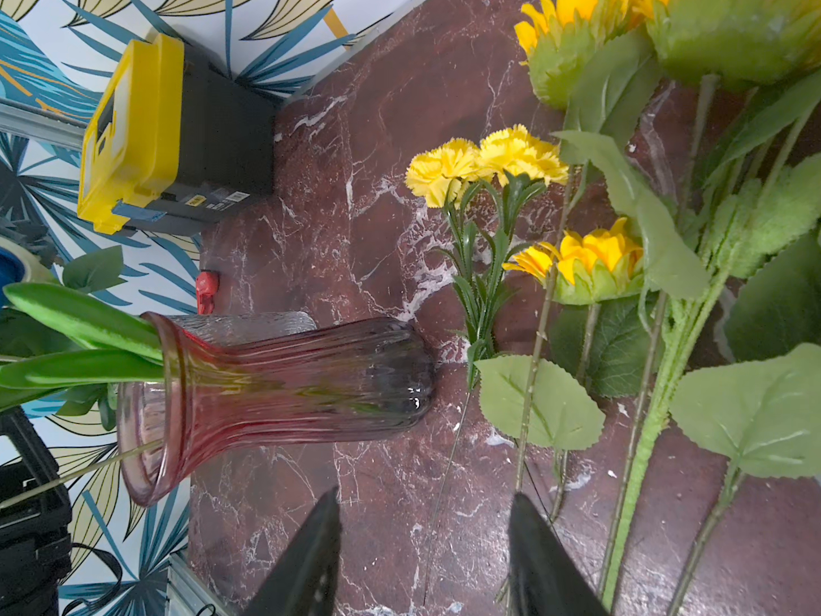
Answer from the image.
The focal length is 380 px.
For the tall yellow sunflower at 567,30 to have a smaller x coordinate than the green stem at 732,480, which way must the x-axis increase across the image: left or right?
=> Right
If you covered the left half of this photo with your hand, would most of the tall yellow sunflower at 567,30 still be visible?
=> Yes
